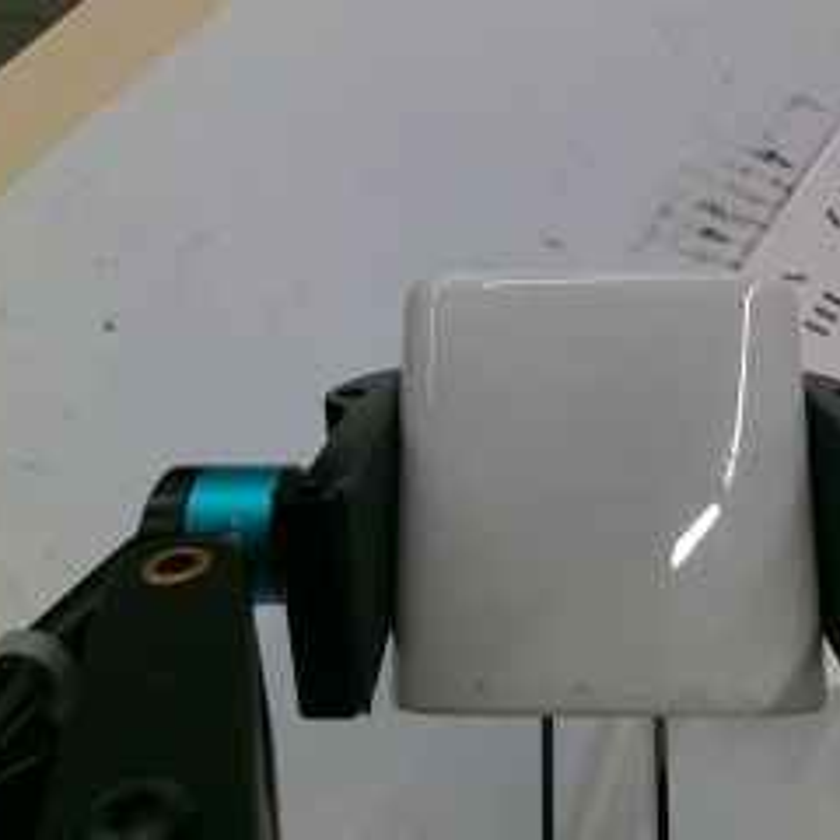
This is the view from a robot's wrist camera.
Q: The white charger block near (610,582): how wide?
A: 0.049 m
